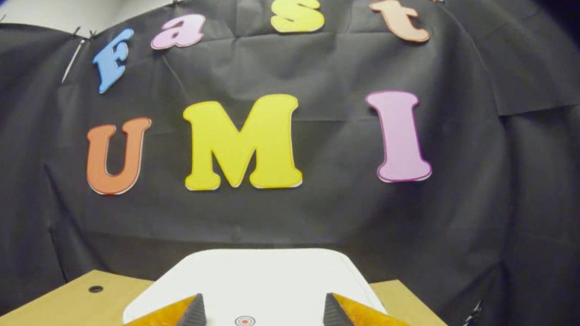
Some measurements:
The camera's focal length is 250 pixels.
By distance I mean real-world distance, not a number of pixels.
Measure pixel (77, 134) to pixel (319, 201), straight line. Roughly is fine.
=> Close to 98 centimetres.
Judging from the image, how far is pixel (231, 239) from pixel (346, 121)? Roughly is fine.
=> Roughly 51 centimetres.
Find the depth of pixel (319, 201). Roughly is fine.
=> Estimated at 64 centimetres.
